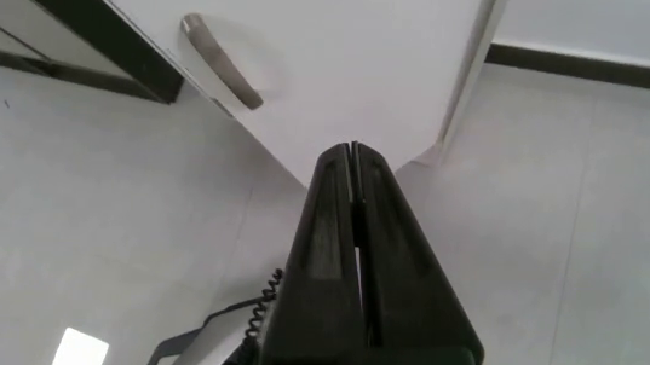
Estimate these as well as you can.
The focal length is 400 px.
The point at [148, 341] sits 103.6 centimetres from the camera.
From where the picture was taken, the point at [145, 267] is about 107.6 centimetres away.
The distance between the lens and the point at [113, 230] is 111.8 centimetres.
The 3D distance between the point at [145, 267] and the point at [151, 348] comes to 21.0 centimetres.
